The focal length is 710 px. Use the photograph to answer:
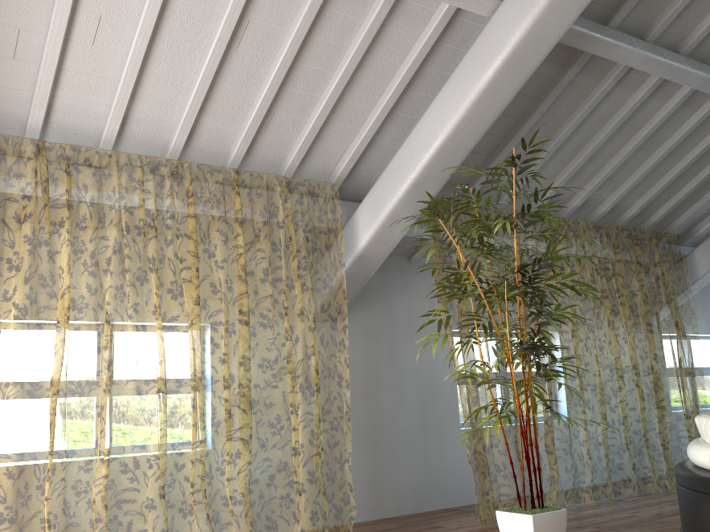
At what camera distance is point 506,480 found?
935cm

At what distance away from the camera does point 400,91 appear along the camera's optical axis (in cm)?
485

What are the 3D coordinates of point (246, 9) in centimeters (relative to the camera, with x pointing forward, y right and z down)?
(407, -62, -147)

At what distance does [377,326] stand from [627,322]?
30.8ft

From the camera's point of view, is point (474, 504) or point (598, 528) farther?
point (474, 504)

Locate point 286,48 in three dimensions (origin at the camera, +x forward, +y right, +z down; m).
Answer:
(4.29, -0.41, -1.31)

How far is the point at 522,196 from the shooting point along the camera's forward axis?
21.1ft

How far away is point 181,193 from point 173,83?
6669 mm

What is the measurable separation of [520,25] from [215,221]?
25.6 feet

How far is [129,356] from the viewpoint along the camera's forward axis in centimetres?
1059

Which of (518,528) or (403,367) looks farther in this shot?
(403,367)

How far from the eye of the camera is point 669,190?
711 cm

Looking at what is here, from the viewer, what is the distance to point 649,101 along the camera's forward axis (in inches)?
230

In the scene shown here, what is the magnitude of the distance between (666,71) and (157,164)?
8.24m

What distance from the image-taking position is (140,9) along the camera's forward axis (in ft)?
12.7

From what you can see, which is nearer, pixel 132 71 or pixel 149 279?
pixel 132 71

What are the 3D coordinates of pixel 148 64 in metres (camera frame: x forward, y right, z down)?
(4.18, -1.21, -1.18)

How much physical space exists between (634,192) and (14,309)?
876 cm

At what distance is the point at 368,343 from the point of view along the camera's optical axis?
625 centimetres

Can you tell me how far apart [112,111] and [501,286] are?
258 centimetres

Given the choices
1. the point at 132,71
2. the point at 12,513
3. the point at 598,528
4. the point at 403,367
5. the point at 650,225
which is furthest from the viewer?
the point at 12,513

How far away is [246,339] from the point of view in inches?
668

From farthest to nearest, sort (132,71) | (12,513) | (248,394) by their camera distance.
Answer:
(248,394) → (12,513) → (132,71)
